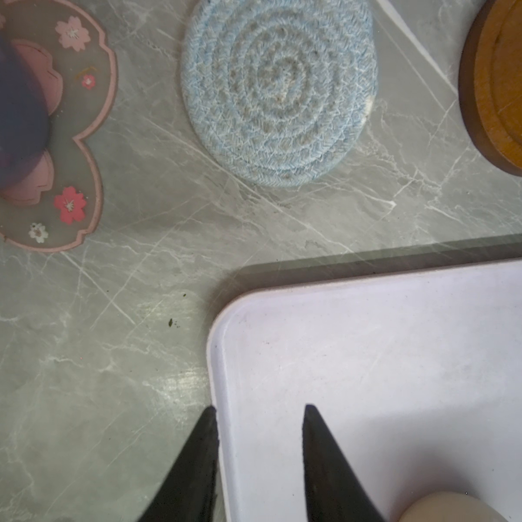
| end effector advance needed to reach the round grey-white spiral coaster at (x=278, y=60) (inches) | 4.6 |
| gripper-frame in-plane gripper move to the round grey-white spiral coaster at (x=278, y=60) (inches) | right 0.4, up 4.1 |
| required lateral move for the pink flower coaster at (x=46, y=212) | left |
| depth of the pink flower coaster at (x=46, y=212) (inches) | 6.3 |
